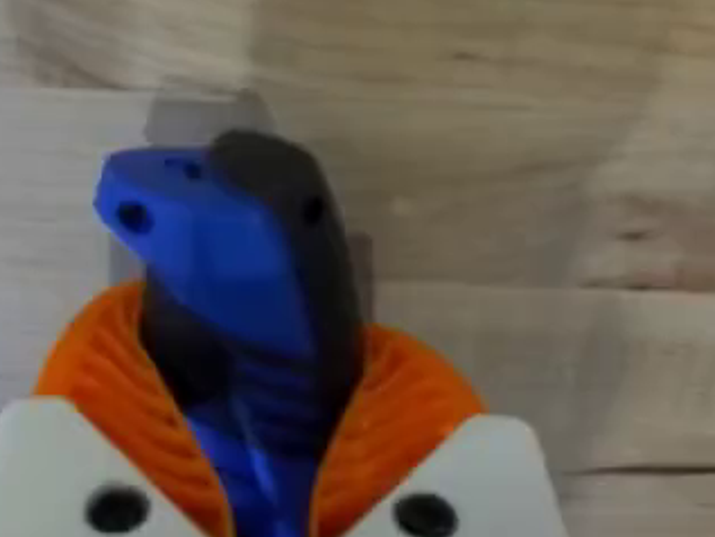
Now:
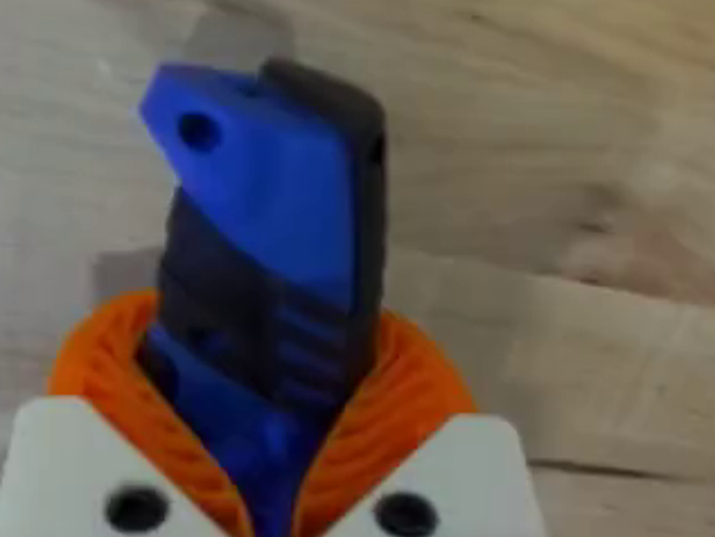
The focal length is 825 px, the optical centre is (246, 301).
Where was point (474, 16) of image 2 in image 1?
[462, 53]
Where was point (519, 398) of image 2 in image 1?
[583, 408]
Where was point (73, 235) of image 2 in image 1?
hidden
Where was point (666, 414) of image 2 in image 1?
out of view
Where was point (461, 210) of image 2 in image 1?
[484, 239]
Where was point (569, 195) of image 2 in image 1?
[596, 207]
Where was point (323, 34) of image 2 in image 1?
[312, 98]
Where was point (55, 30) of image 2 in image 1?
[60, 140]
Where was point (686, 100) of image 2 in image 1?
[709, 93]
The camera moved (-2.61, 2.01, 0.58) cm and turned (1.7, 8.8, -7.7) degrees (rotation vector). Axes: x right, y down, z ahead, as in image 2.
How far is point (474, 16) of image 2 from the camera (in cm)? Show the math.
Match in image 1: (462, 53)
Lens distortion: small
Corrected for the turn = (462, 53) rotated by (-1.7, -8.8, 7.7) degrees = (358, 108)
Disparity in x = 358 - 474 = -116 px
Pixels from centre = 358 - 246 = 112 px
Depth = (focal length · move right - pixels from centre · move ahead) / disparity = (825 · (-2.61) - 112 · 0.58) / (-116) = (-2153.25 - 64.96) / (-116) = -2218.21 / (-116) = 19.1 cm
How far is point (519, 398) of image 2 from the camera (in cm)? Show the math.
Match in image 1: (583, 408)
Lens distortion: small
Corrected for the turn = (583, 408) rotated by (-1.7, -8.8, 7.7) degrees = (427, 461)
Disparity in x = 427 - 519 = -92 px
Pixels from centre = 427 - 246 = 181 px
Depth = (focal length · move right - pixels from centre · move ahead) / disparity = (825 · (-2.61) - 181 · 0.58) / (-92) = (-2153.25 - 104.98) / (-92) = -2258.23 / (-92) = 24.5 cm
